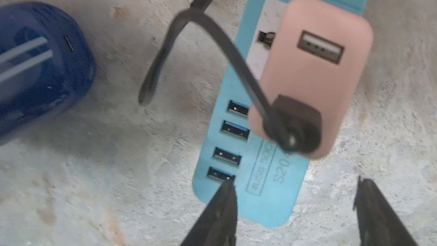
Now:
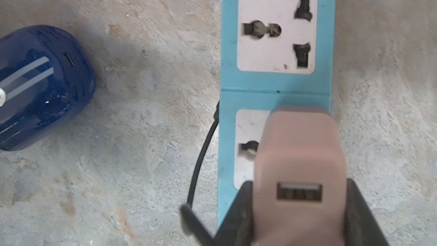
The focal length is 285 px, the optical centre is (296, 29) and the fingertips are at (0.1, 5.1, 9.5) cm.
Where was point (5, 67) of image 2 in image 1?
out of view
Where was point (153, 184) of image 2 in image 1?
[153, 188]
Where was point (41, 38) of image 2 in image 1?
[37, 16]
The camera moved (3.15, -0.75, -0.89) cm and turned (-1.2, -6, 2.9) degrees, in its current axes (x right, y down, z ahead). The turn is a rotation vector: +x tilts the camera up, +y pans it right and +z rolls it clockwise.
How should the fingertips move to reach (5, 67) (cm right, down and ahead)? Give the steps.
In image 1: out of view, so can't triangulate
Depth ≈ 15.2 cm
Right of the camera ≈ -15.5 cm
Down from the camera ≈ 1.8 cm
Offset = (right, down, depth) - fingertips = (-15.5, 1.8, 15.2) - (0.1, 5.1, 9.5) = (-15.6, -3.3, 5.7) cm
Would the fingertips close on that exact spot? no
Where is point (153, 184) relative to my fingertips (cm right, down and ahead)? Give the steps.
In image 1: (153, 188)
Lens distortion: small
Without the rotation = (153, 188) rotated by (1.2, 6, -2.9) degrees = (197, 180)
Parallax in x = 197 - 153 = 44 px
Pixels from centre = 197 - 296 = -99 px
Depth = (focal length · move right - pixels from centre · move ahead) / parallax = (285 · 3.15 - (-99) · (-0.89)) / 44 = (897.75 - 88.11) / 44 = 809.64 / 44 = 18.4 cm
Right of the camera ≈ -9.2 cm
Down from the camera ≈ 9.3 cm
Offset = (right, down, depth) - fingertips = (-9.2, 9.3, 18.4) - (0.1, 5.1, 9.5) = (-9.3, 4.2, 8.9) cm
Would the fingertips close on that exact spot? no
